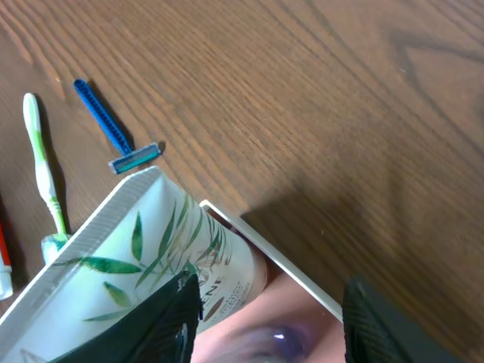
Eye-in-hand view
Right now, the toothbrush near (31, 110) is 33 cm from the gripper tips.
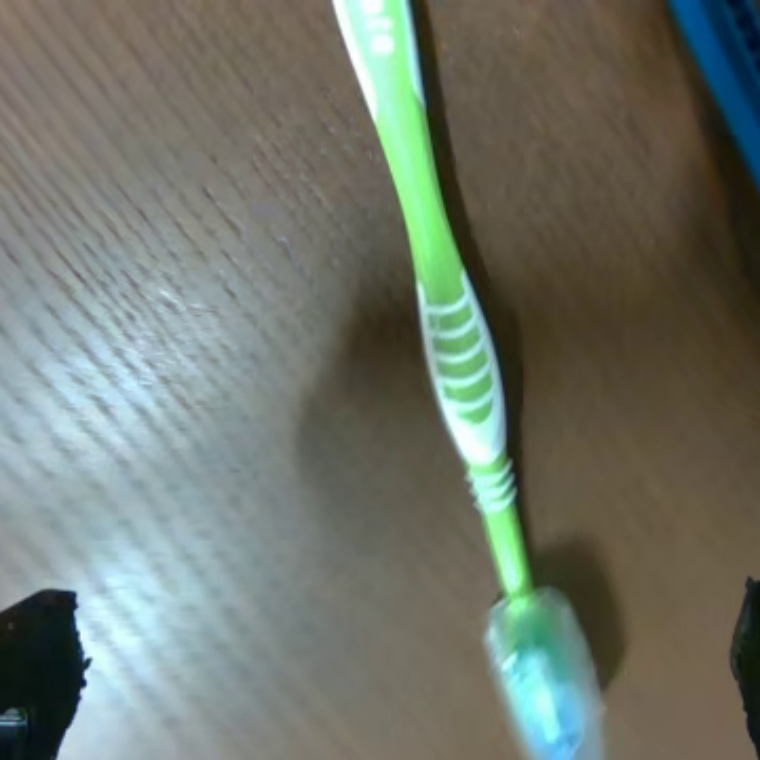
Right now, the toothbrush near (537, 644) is 7 cm from the gripper tips.
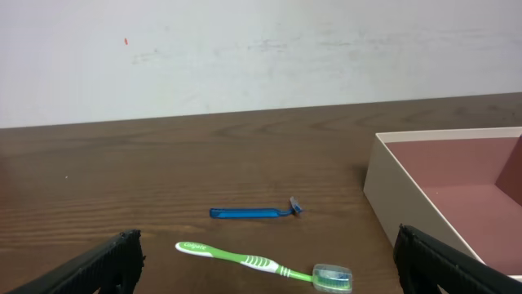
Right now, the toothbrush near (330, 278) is 19 cm from the gripper tips.
